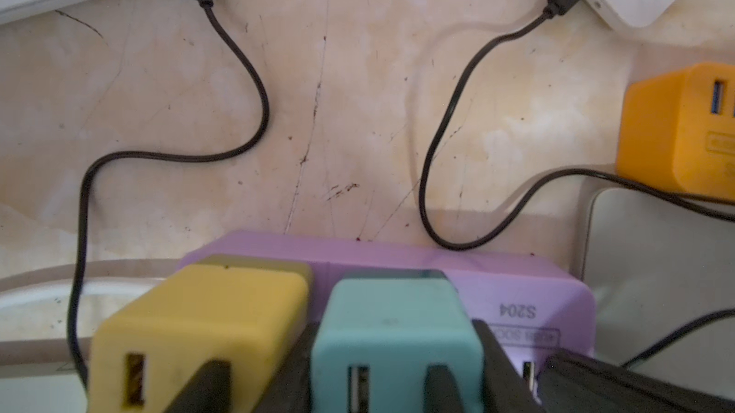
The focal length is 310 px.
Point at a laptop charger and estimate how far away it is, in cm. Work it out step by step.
Position in the image: (397, 344)
Edge pixels: (310, 359), (483, 359)
Apparent span = 483 - 310 = 173 px
Physical span ≈ 4.2 cm
Distance from the camera = focal length · physical span / apparent span = 310 · 4.2 / 173 = 7.5 cm
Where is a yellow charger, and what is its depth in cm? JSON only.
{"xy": [196, 320], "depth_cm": 8.0}
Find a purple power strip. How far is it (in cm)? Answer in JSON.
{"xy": [512, 296], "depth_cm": 11.7}
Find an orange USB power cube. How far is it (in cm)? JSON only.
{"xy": [732, 138], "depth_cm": 12.2}
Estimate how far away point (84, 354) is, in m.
0.140
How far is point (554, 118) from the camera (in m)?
0.149
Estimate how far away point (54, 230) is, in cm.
14.0
